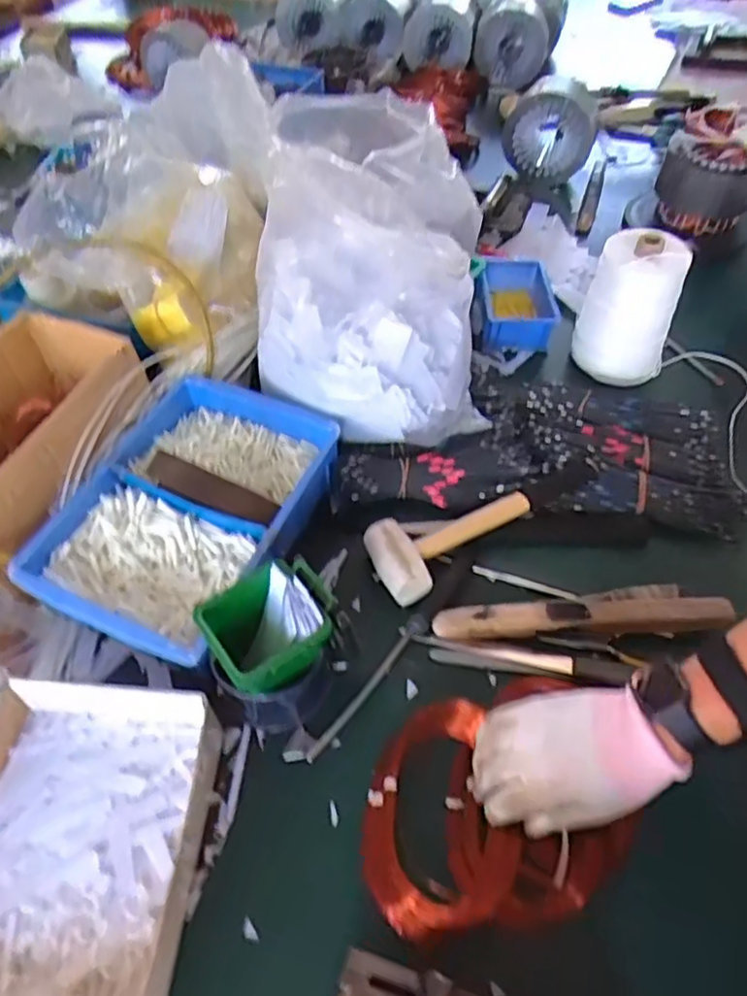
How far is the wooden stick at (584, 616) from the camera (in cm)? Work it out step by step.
Endpoints: (431, 623), (736, 612)
Physical size: about 29.5 cm
Size in the image = sqrt((736 - 431)^2 + (623 - 612)^2) = 305 px
Focal length: about 670 px
Depth = focal length * physical size / size in the image = 670 * 29.5 / 305 = 64.8 cm
